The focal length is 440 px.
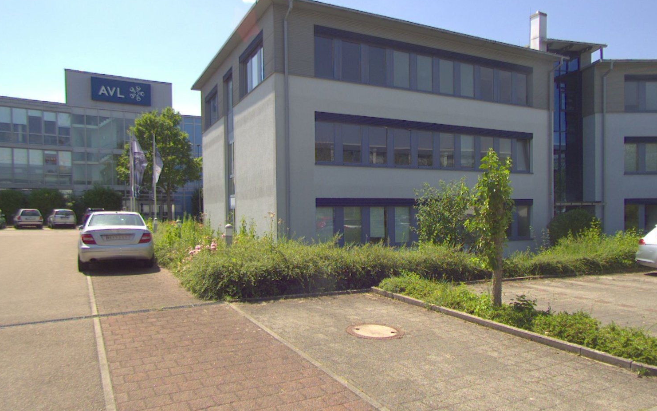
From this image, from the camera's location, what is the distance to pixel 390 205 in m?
18.6

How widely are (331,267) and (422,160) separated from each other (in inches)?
490

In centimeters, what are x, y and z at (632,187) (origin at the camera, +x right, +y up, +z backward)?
(1615, 87, -2398)

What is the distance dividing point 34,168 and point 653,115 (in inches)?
1891

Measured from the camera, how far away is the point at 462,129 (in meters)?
20.3

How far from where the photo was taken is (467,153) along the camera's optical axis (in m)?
20.7

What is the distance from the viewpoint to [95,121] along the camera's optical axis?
45547 mm

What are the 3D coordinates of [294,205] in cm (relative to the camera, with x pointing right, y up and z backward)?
(-127, -1, -1640)

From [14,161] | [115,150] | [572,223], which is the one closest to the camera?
[572,223]

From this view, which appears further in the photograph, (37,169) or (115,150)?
(115,150)

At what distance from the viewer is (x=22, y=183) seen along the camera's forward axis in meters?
40.0

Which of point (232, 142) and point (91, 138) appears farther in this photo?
point (91, 138)

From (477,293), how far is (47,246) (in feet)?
55.4

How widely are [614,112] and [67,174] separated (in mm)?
44665

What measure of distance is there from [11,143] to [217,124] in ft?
90.2

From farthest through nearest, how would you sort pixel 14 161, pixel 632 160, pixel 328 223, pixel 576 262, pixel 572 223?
pixel 14 161, pixel 632 160, pixel 572 223, pixel 328 223, pixel 576 262

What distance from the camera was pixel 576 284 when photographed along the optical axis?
979cm

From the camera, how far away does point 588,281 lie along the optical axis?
1040 cm

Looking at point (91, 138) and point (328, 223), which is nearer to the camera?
point (328, 223)

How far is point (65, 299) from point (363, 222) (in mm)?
12376

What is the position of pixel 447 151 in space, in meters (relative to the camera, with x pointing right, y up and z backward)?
(5.38, 2.36, -20.18)

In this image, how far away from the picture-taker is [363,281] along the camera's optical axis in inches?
345

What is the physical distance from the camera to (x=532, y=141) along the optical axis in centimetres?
2268
